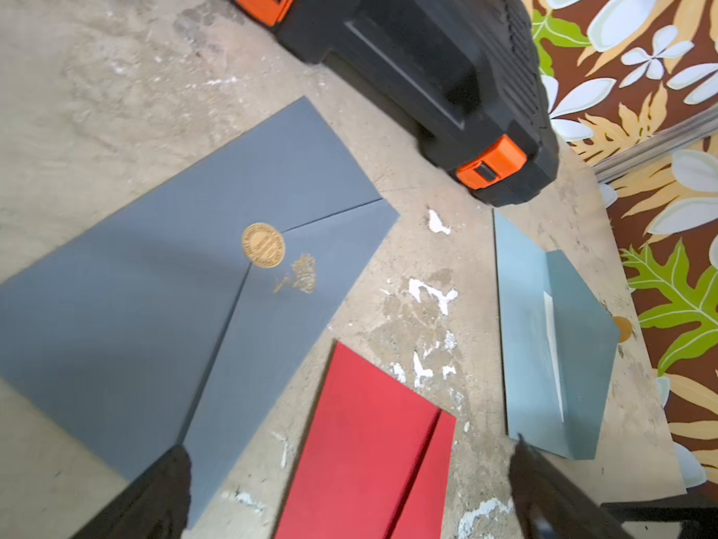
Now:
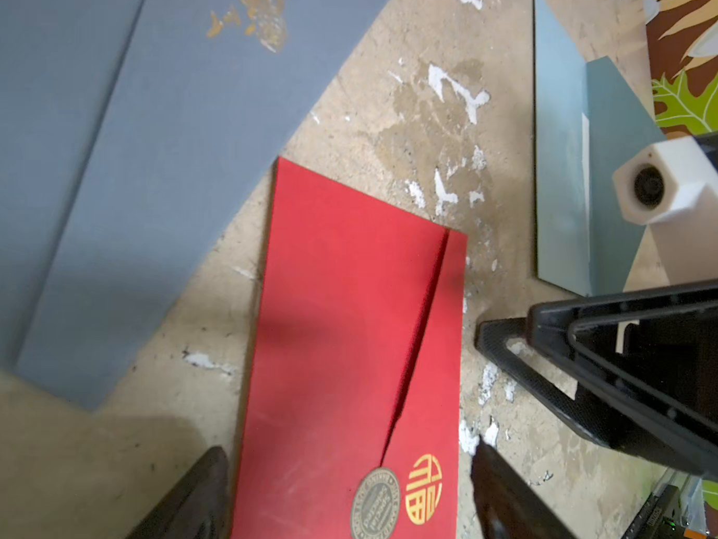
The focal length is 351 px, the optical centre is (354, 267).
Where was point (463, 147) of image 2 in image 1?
[436, 333]
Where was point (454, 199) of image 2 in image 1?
[430, 374]
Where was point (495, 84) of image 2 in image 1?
[463, 283]
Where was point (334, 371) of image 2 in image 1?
[331, 513]
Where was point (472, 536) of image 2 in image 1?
out of view
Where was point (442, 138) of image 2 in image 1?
[420, 328]
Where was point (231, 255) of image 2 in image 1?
[270, 424]
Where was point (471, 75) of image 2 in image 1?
[443, 280]
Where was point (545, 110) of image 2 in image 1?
[508, 296]
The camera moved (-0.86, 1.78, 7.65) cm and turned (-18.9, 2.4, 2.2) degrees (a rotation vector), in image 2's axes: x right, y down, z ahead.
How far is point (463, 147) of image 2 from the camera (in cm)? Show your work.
Same point in image 1: (436, 333)
Lens distortion: small, but non-square pixels can throw off triangulation
Depth by eye ≈ 19.6 cm
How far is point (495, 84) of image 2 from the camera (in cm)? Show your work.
Same point in image 1: (463, 283)
Lens distortion: small, but non-square pixels can throw off triangulation
Depth by eye ≈ 22.6 cm
